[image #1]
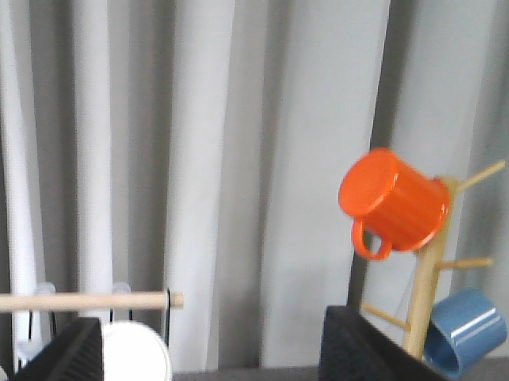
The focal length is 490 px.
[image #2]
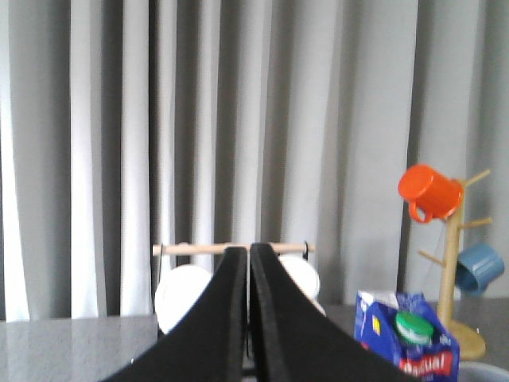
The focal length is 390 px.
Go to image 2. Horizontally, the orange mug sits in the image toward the right.
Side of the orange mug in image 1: right.
